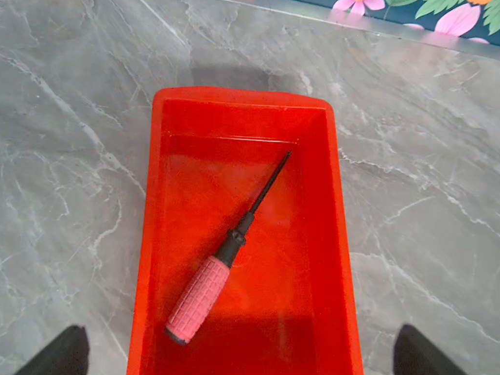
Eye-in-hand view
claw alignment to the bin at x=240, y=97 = left 0.8 centimeters, up 1.5 centimeters
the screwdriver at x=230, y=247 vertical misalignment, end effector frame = down 7.9 centimeters
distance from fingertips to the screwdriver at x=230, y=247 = 14.9 centimeters
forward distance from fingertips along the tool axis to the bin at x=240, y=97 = 17.2 centimeters
